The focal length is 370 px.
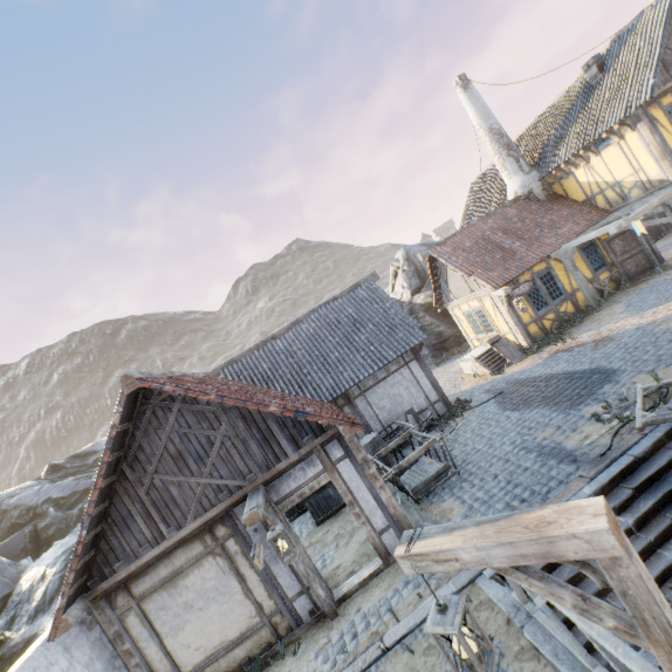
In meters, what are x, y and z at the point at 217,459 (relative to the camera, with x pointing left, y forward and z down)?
(2.31, 7.28, 2.41)

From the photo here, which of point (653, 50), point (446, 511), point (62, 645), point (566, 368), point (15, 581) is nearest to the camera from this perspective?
point (62, 645)

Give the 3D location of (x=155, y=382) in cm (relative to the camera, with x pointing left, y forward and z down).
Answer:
(320, 664, 83)

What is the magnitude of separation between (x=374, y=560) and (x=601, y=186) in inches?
666

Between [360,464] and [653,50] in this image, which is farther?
[653,50]

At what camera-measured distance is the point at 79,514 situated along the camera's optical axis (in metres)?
20.1

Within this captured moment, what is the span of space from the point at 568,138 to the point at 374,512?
17.2 m

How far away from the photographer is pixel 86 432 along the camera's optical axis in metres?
78.6

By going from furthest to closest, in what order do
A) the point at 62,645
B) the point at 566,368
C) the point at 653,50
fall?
the point at 653,50 > the point at 566,368 > the point at 62,645

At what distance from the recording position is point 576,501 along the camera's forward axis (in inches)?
91.6

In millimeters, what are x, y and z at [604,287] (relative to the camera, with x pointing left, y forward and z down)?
(-11245, 15632, -2016)

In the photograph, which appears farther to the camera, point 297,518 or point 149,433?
point 297,518

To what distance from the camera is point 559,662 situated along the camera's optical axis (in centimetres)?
437

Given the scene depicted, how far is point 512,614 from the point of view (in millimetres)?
5279

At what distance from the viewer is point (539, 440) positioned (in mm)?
8897

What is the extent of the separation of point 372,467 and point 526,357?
966cm

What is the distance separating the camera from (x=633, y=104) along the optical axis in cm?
1279

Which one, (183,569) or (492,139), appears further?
(492,139)

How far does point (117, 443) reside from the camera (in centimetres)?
664

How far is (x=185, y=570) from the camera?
285 inches

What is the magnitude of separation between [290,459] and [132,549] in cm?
326

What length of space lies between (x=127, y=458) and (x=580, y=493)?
8288mm

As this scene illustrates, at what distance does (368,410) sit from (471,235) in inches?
370
